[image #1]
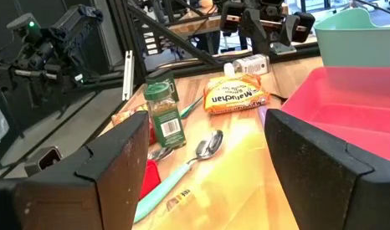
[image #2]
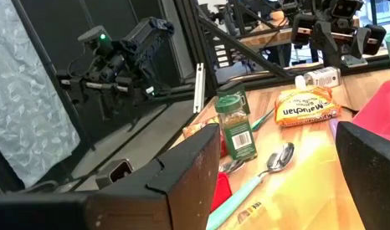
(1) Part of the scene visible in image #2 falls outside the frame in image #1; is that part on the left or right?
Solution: left
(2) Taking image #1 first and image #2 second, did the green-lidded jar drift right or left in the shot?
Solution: right
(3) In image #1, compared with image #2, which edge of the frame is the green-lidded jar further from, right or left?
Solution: right
